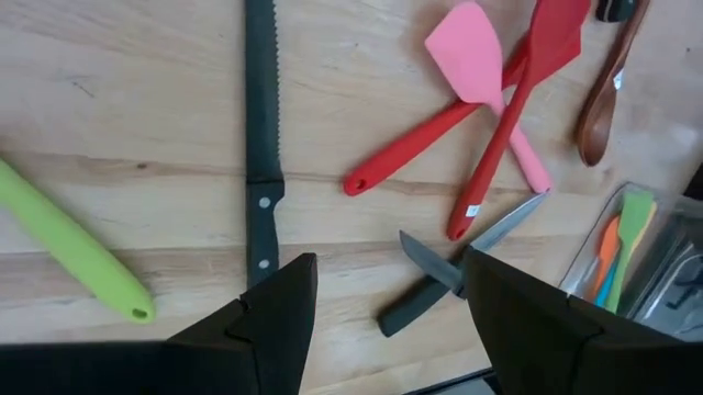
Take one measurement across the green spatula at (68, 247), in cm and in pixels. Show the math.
True span ≈ 1.8 cm
Opposite edges: (57, 260), (85, 229)
Apparent span = √((85 − 57)² + (260 − 229)²) = 42 px
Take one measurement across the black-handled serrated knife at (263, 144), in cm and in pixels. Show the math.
True span ≈ 1.7 cm
Opposite edges: (245, 144), (279, 144)
Apparent span = 279 − 245 = 34 px
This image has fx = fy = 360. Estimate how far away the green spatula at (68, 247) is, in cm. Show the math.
Distance = focal length × true span / apparent span = 360 × 1.8 / 42 = 15.4 cm
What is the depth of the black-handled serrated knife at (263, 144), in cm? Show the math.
Distance = focal length × true span / apparent span = 360 × 1.7 / 34 = 18.0 cm
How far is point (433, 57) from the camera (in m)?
0.20
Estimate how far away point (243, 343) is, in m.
0.06
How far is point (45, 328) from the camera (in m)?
0.18
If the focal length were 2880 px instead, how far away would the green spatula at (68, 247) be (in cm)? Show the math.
Distance = focal length × true span / apparent span = 2880 × 1.8 / 42 = 123.4 cm
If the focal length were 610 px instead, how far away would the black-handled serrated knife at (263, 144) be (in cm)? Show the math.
Distance = focal length × true span / apparent span = 610 × 1.7 / 34 = 30.5 cm
